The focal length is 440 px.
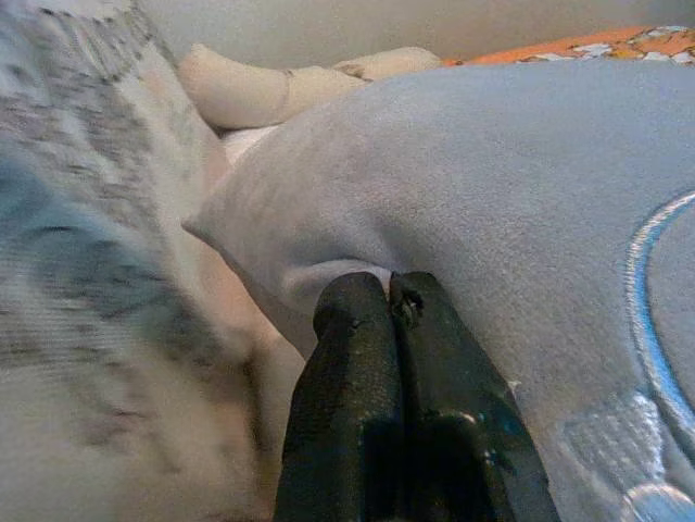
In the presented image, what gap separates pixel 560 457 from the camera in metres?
0.069

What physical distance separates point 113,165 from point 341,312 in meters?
0.275

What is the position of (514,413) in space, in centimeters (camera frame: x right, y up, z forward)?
(2.4, -2.2, 6.5)

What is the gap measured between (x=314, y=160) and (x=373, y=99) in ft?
0.098

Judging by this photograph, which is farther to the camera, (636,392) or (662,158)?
(662,158)

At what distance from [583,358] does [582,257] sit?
0.019m

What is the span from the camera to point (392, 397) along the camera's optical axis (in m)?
0.063

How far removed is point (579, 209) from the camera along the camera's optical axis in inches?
3.44

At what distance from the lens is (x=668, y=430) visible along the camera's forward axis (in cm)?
6.3

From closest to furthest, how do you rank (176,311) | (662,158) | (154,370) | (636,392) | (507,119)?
(636,392) → (662,158) → (507,119) → (154,370) → (176,311)

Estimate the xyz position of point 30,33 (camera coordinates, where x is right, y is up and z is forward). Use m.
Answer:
(-0.183, 0.132, 0.256)

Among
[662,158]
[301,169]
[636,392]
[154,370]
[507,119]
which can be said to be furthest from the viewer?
[154,370]

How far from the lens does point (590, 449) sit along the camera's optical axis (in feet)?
0.223

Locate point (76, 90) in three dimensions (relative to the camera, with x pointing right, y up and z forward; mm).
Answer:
(-178, 113, 291)

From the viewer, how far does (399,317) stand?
8.4 cm

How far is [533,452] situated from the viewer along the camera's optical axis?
0.062m

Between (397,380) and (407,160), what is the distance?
2.66 inches

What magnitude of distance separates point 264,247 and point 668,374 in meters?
0.138

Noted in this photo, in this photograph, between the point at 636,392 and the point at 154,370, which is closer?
the point at 636,392

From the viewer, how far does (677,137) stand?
98 millimetres

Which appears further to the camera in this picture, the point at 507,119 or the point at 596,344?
the point at 507,119

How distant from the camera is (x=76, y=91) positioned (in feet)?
0.949
